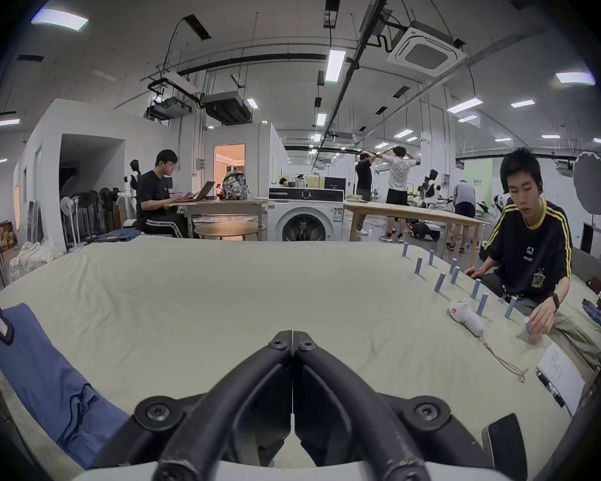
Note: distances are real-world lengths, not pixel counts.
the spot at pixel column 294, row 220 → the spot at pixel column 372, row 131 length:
24.9 feet.
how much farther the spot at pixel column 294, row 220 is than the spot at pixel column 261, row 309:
3.8 feet.
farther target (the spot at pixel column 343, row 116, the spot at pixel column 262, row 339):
The spot at pixel column 343, row 116.
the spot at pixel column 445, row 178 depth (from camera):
16.4 feet.
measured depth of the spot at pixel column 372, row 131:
22.9 feet.
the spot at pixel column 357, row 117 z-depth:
22.5 feet.
